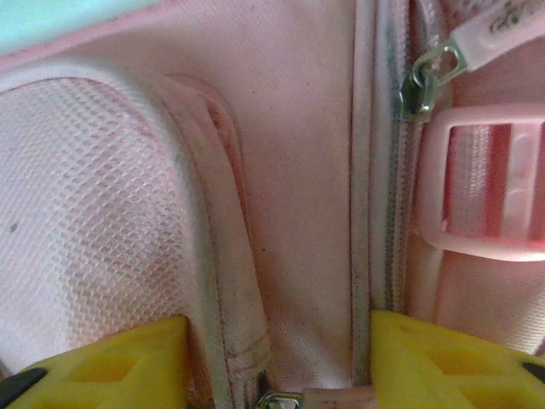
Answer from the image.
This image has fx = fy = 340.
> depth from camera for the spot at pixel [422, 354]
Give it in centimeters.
That's 6.7 centimeters.
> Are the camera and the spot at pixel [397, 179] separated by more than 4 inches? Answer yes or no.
No.
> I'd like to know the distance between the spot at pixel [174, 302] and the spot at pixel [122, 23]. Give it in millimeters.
Best guess: 89 millimeters.
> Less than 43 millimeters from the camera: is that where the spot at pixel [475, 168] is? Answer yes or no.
No.
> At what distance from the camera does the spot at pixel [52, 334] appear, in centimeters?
The spot at pixel [52, 334] sits about 8.8 centimeters away.
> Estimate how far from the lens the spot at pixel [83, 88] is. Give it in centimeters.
Its depth is about 7.6 centimeters.
